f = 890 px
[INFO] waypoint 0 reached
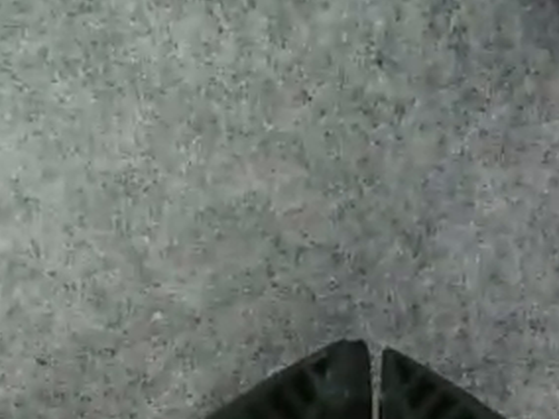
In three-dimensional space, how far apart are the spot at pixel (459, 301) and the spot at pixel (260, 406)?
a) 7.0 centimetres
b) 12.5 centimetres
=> b
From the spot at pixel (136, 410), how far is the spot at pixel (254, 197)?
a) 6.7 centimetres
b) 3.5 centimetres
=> a
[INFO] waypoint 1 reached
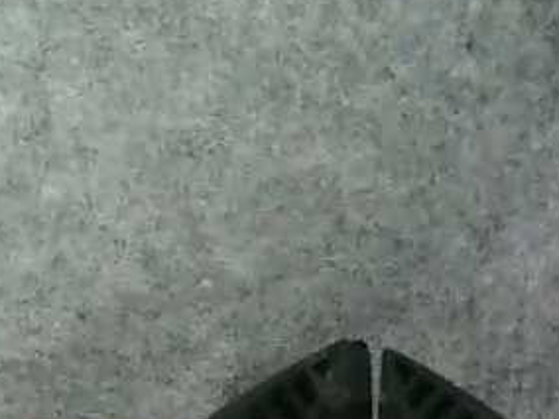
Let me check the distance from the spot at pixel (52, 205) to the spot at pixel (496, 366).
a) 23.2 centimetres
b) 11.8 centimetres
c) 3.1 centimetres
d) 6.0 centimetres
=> b
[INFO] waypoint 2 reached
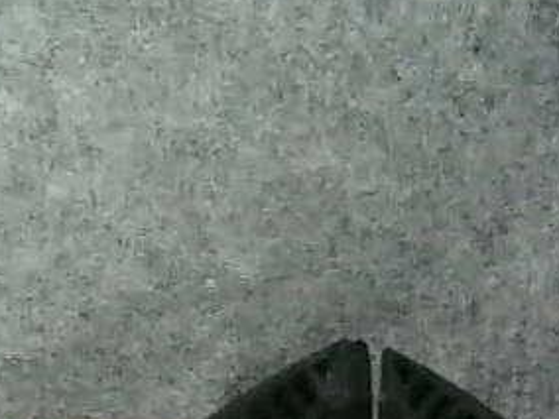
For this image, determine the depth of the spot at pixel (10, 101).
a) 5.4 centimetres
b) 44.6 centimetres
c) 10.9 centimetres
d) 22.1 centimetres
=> d
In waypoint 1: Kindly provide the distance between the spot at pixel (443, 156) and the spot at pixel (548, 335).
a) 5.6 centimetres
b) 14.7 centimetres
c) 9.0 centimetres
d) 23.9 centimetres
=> a
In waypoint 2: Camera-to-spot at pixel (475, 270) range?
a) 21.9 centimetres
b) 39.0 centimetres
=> a
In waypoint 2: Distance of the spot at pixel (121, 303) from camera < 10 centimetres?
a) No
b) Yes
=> a
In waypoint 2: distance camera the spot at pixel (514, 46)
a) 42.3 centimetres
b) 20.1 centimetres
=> b
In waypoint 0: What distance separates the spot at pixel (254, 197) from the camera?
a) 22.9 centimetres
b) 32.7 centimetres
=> a
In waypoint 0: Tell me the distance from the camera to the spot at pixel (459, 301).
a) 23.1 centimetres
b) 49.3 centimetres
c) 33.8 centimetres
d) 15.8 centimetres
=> a
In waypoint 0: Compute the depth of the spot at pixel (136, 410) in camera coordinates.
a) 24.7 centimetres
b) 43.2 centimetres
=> a
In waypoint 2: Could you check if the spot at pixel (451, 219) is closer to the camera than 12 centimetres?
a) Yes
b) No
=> b
